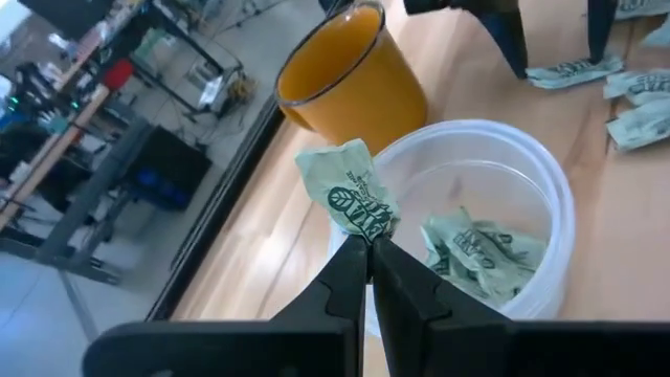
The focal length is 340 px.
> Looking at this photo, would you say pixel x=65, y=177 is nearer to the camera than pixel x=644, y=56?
no
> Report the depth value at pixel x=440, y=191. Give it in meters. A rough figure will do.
0.2
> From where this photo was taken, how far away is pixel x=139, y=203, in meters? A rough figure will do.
3.2
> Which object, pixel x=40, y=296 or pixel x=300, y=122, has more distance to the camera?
pixel x=40, y=296
